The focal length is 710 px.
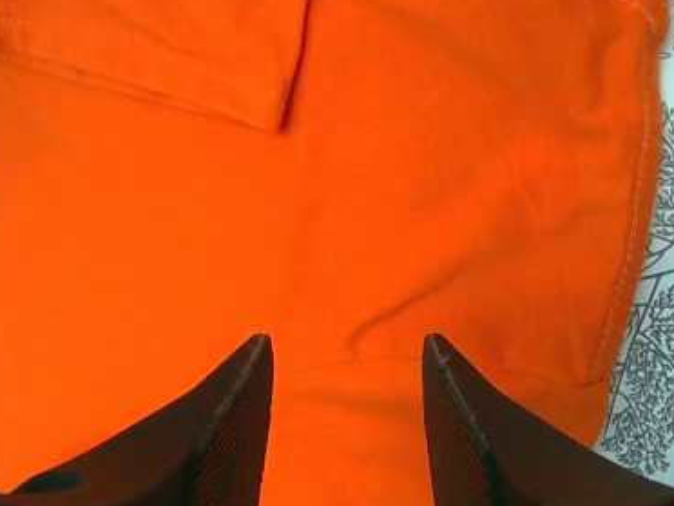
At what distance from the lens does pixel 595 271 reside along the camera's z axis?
0.200 metres

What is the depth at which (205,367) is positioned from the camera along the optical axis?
27.0 cm

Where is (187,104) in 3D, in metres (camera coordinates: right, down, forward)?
(-0.053, -0.053, 0.256)

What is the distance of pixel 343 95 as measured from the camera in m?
0.230

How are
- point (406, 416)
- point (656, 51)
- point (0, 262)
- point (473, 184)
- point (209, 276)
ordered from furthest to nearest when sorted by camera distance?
point (0, 262) > point (209, 276) > point (406, 416) > point (473, 184) > point (656, 51)

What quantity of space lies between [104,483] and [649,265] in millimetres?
170

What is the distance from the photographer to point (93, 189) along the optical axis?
28.3cm

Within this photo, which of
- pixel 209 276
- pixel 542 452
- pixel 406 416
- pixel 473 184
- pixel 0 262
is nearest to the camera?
pixel 542 452

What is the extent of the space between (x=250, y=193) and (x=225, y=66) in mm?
44

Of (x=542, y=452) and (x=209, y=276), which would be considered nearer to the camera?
(x=542, y=452)

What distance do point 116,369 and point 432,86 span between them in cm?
17.1

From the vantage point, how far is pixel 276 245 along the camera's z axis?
24.9 cm

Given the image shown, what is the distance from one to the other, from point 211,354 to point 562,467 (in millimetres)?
203

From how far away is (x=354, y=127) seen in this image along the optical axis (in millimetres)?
229

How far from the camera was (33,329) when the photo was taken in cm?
30.9

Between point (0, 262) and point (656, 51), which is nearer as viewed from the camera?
point (656, 51)

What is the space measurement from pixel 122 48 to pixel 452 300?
152mm

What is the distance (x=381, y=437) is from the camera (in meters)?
0.242

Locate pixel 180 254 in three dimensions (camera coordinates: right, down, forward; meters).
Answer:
(-0.058, 0.001, 0.267)

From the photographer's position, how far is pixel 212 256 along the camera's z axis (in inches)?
10.29

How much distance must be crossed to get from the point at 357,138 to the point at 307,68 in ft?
0.098

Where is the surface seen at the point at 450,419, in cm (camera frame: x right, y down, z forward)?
(1.7, 2.4, 10.4)
